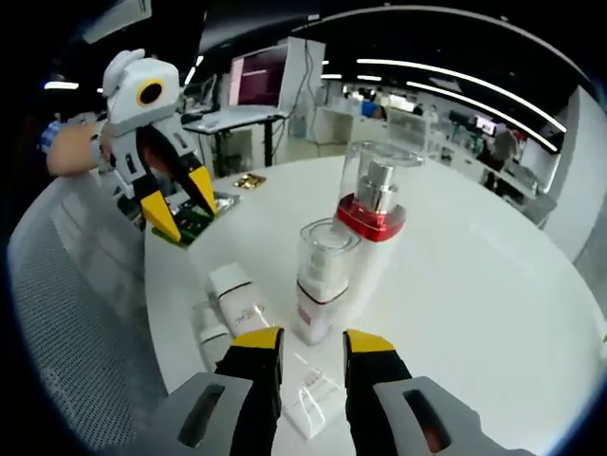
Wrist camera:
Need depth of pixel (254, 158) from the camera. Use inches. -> around 71.7 inches
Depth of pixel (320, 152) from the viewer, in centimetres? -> around 301.2 centimetres
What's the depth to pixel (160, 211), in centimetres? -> around 12.9 centimetres
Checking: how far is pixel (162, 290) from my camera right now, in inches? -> around 7.6 inches
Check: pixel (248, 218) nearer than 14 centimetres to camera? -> no
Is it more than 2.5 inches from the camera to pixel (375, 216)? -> yes
